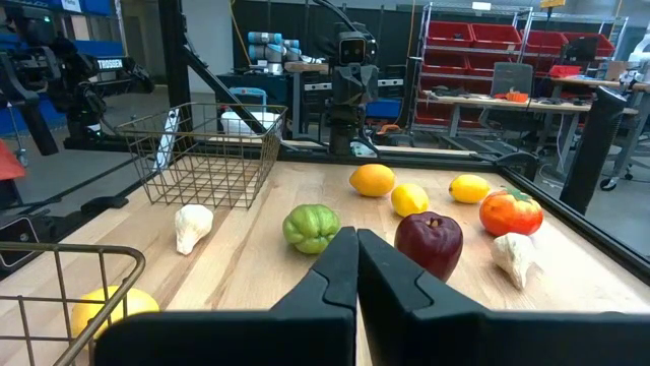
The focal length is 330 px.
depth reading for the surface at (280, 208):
53.3 cm
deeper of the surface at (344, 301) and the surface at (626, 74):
the surface at (626, 74)
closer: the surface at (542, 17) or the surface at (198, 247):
the surface at (198, 247)
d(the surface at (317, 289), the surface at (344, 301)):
0.7 cm
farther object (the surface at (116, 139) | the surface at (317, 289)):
the surface at (116, 139)
